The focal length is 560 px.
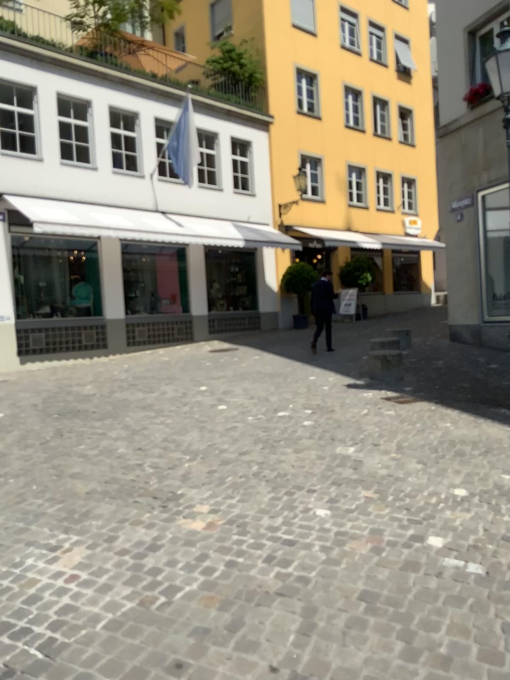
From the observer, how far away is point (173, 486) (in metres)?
4.13

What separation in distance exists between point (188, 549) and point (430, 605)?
132 cm

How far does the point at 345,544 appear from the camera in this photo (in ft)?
10.1

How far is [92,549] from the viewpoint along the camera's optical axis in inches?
125

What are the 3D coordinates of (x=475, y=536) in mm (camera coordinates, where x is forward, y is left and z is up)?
(3100, -1220, -1104)

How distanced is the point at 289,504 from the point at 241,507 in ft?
1.03

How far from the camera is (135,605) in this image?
2.61 meters

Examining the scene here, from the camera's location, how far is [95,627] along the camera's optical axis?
2.47 m

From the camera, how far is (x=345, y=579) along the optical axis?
2.74 m

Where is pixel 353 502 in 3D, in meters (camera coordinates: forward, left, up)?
(3.63, -0.63, -1.07)

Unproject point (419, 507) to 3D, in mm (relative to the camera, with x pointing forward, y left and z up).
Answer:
(3504, -1029, -1064)

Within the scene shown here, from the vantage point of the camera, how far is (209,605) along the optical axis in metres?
2.57

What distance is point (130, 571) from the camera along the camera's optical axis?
2.92 meters

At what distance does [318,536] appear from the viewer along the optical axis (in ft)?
10.5
